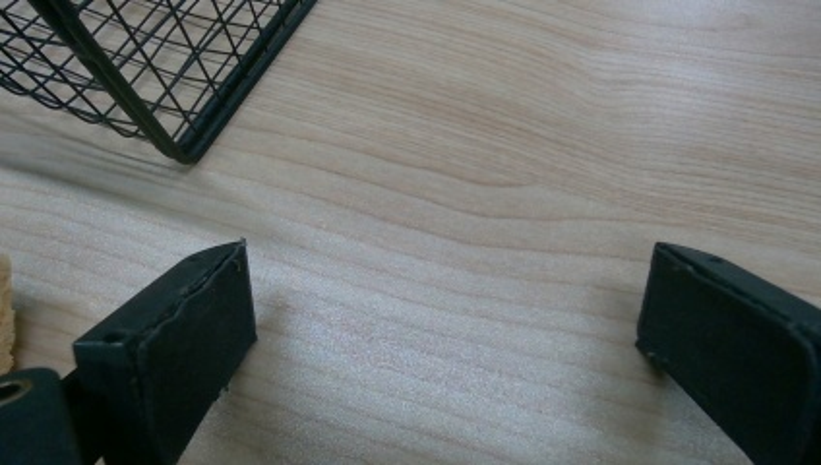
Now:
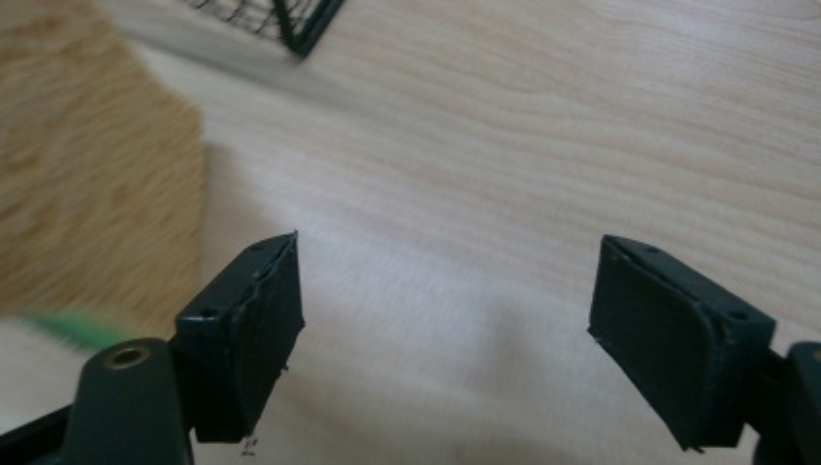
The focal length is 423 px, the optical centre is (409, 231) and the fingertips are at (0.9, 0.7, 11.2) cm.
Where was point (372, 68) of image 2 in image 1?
[288, 170]
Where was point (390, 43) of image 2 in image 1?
[313, 134]
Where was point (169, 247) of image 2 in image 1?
out of view
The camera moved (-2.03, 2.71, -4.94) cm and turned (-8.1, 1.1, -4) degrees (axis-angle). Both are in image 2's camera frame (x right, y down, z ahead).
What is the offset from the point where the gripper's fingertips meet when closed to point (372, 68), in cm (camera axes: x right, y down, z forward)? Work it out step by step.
Match in image 1: (288, 170)
Lens distortion: small
With the camera's turn undone = (288, 170) rotated by (8.1, -1.1, 4) degrees = (282, 98)
Disparity in x = 282 − 372 = -90 px
Pixels from centre = 282 − 409 = -127 px
Depth = (focal length × move right − pixels from centre × move ahead) ÷ disparity = (423 × (-2.03) − (-127) × (-4.94)) ÷ (-90) = (-858.69 − 627.38) ÷ (-90) = -1486.07 ÷ (-90) = 16.5 cm
Right of the camera = (x − centre x) × depth ÷ focal length = (372 − 409) × 16.5 ÷ 423 = -1.4 cm
Down from the camera = (y − centre y) × depth ÷ focal length = (68 − 231) × 16.5 ÷ 423 = -6.4 cm
Offset = (right, down, depth) − fingertips = (-1.4, -6.4, 16.5) − (0.9, 0.7, 11.2) = (-2.3, -7.1, 5.3) cm
Would closing now pinch that exact spot? no
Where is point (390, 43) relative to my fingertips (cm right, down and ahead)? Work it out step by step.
Match in image 1: (313, 134)
Lens distortion: small
With the camera's turn undone = (313, 134) rotated by (8.1, -1.1, 4) degrees = (309, 61)
Disparity in x = 309 − 390 = -81 px
Pixels from centre = 309 − 409 = -100 px
Depth = (focal length × move right − pixels from centre × move ahead) ÷ disparity = (423 × (-2.03) − (-100) × (-4.94)) ÷ (-81) = (-858.69 − 494) ÷ (-81) = -1352.69 ÷ (-81) = 16.7 cm
Right of the camera = (x − centre x) × depth ÷ focal length = (390 − 409) × 16.7 ÷ 423 = -0.8 cm
Down from the camera = (y − centre y) × depth ÷ focal length = (43 − 231) × 16.7 ÷ 423 = -7.4 cm
Offset = (right, down, depth) − fingertips = (-0.8, -7.4, 16.7) − (0.9, 0.7, 11.2) = (-1.7, -8.1, 5.5) cm
Would closing now pinch that exact spot? no
